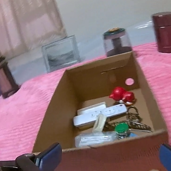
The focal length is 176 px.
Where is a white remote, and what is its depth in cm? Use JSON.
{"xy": [99, 115], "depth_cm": 43.4}
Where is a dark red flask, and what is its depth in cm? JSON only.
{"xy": [165, 33], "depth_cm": 72.5}
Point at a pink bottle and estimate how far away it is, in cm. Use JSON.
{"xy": [3, 77], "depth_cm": 84.8}
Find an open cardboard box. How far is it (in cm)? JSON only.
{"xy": [64, 91], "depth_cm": 47.2}
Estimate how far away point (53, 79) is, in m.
0.83
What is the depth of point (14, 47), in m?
2.13
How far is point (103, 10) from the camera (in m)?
1.36
